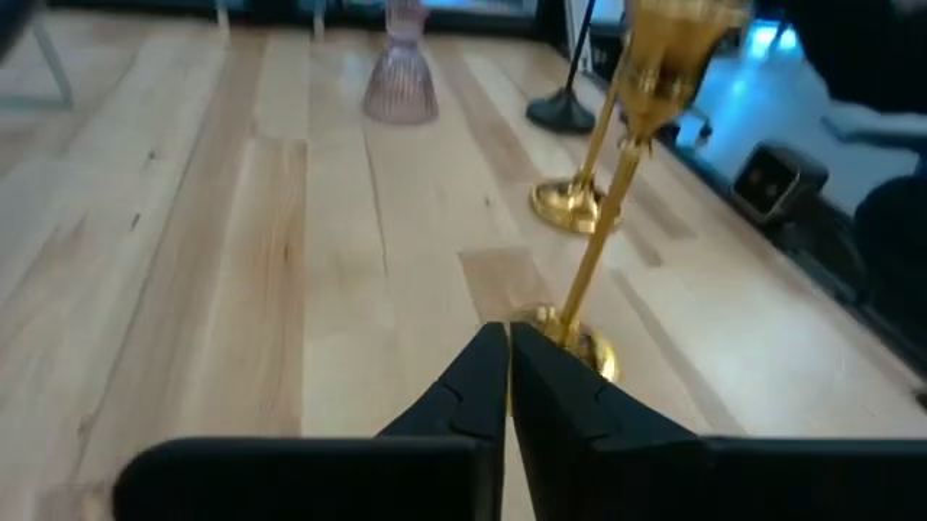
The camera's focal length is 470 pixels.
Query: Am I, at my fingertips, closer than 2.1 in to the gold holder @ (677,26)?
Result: no
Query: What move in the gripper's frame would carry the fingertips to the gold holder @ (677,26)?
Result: right: 1.7 in; up: 2.8 in; forward: 1.5 in
